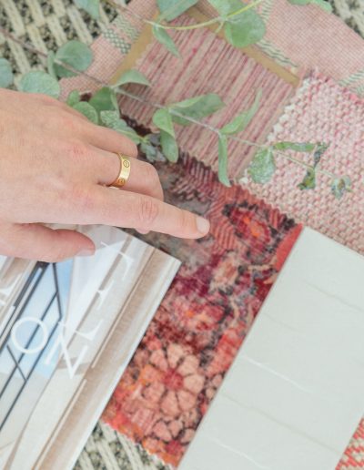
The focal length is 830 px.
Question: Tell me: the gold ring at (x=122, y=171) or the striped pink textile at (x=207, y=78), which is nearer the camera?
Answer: gold ring

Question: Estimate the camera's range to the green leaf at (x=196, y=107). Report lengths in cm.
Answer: 53.5

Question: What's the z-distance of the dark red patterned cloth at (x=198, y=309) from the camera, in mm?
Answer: 559

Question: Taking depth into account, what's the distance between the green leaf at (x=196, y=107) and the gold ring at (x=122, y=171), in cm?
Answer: 8.3

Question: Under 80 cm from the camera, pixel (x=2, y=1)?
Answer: Yes.

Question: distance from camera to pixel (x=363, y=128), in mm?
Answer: 548

